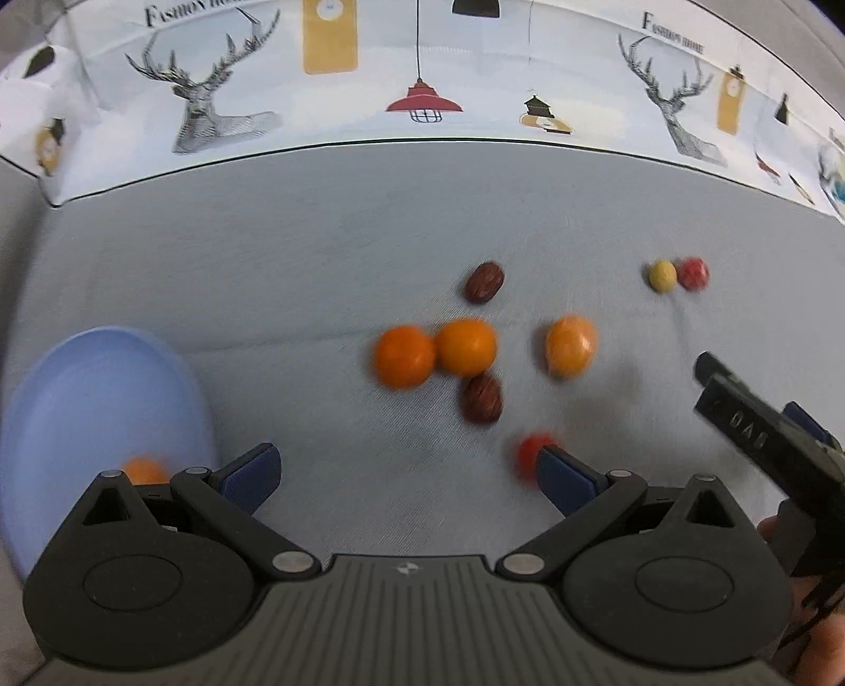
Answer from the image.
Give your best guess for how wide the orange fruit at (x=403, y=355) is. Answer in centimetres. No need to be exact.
3cm
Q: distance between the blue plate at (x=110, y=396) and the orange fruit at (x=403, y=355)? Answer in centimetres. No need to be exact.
20cm
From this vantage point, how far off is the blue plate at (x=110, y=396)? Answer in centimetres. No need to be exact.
20cm
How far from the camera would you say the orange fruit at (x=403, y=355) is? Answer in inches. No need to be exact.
9in
